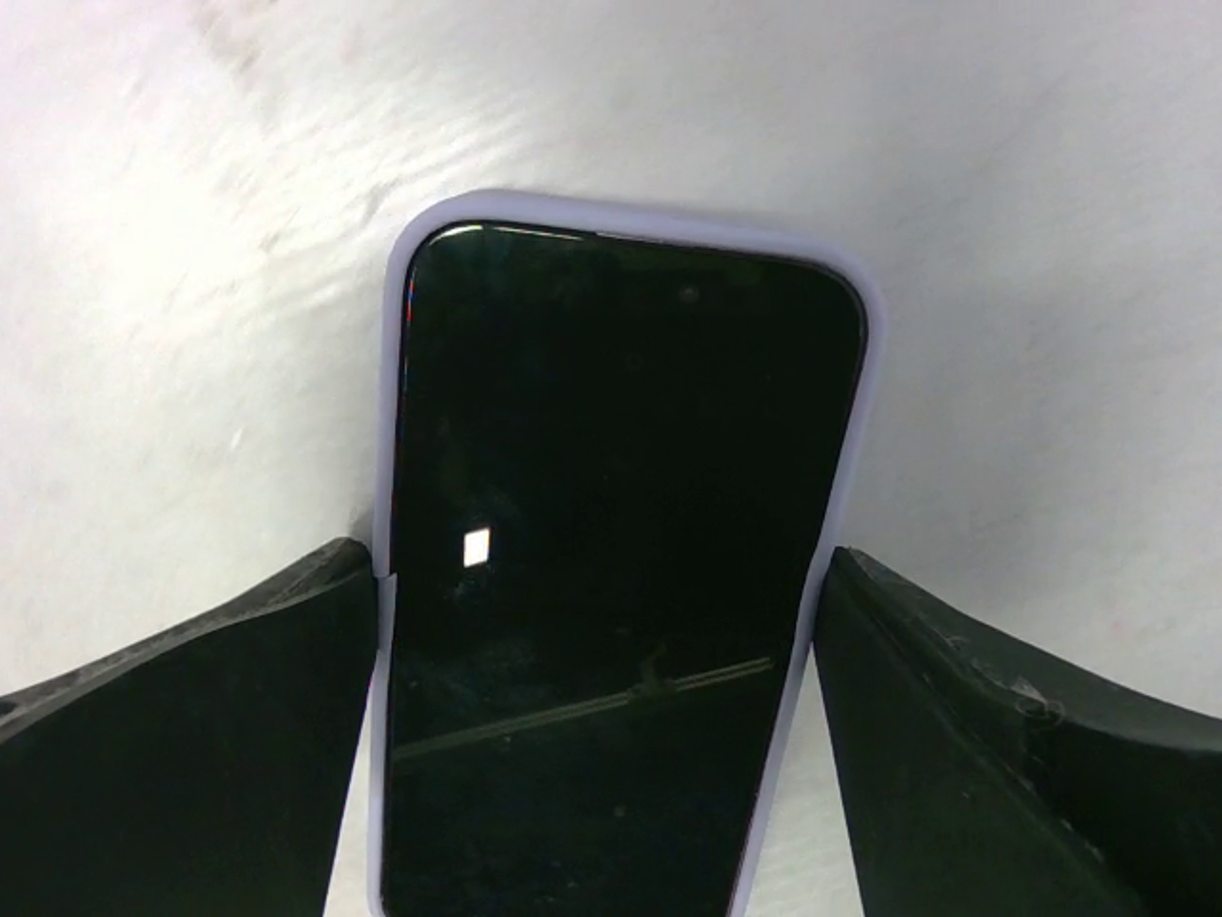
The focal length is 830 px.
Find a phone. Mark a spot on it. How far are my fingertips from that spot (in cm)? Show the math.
Where the fingertips would meet: at (593, 559), depth: about 14.9 cm
Phone: at (631, 348), depth: about 13.2 cm
Forward = object depth - fingertip depth = 13.2 - 14.9 = -1.7 cm
Right of the fingertips: about 0.6 cm
Down from the fingertips: about -3.5 cm
Distance = sqrt(forward^2 + right^2 + down^2) = sqrt((-1.7)^2 + 0.6^2 + (-3.5)^2) = 3.9 cm
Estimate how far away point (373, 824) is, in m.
0.052
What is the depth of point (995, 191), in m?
0.130
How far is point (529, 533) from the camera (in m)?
0.142
